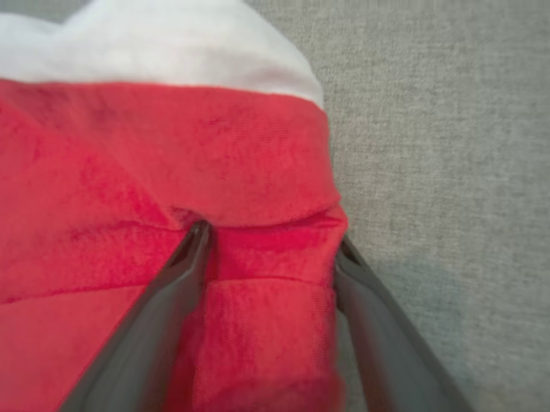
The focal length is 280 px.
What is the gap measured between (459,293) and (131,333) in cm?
9.1

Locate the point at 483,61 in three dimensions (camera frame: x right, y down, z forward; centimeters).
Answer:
(7.2, -5.0, 10.0)

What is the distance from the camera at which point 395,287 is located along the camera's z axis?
0.091 meters

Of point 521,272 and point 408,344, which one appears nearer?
point 408,344

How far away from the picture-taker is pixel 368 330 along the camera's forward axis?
7.1cm

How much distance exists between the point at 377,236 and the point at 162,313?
6.9 cm

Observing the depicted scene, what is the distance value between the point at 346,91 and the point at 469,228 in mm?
63

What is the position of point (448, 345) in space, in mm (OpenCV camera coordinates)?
(50, 41, 85)

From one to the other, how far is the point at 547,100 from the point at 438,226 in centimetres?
5.5

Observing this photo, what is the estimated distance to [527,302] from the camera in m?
0.083

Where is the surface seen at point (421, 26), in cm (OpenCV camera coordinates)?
(5.5, -6.8, 10.9)

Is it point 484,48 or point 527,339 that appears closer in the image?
point 527,339

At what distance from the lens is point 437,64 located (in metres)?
0.104

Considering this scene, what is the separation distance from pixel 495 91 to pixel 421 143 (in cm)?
3.0

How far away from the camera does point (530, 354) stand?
8.0 centimetres

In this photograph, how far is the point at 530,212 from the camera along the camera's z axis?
0.287ft

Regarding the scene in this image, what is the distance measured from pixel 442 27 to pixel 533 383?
11.9cm

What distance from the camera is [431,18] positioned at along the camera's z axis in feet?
0.357

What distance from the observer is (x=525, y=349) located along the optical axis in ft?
0.265

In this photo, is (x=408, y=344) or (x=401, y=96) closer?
(x=408, y=344)

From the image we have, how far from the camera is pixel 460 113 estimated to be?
0.098 metres
